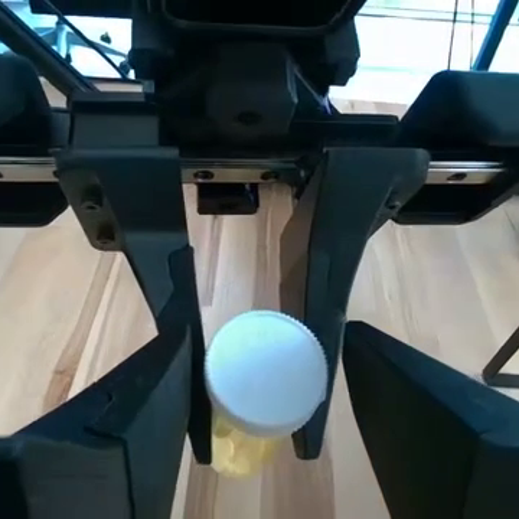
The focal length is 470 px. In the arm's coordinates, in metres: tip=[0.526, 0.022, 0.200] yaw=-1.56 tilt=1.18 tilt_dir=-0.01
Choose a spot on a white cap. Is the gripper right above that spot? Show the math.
White cap: pixel (265, 355)
Where the gripper would land: (277, 338)
Gap right in the image ≈ -0.004 m
Gap up in the image ≈ -0.009 m
Image right, in the arm's axes = (cos(yaw), sin(yaw)) = (cos(-1.56), sin(-1.56)) = (0.011, -1.000)
Image up, in the arm's axes = (-sin(yaw), cos(yaw)) = (1.000, 0.011)
Move = gap right · image right + gap up · image up = -0.004 · (0.011, -1.000) + (-0.009) · (1.000, 0.011) = (-0.009, 0.004) m
New position = tip + move = (0.526, 0.022) + (-0.009, 0.004) = (0.517, 0.026) m
Distance to move = √((-0.009)² + 0.004²) = 0.010 m
Lined up (within 0.02 m)? 0.010 < 0.02, so yes
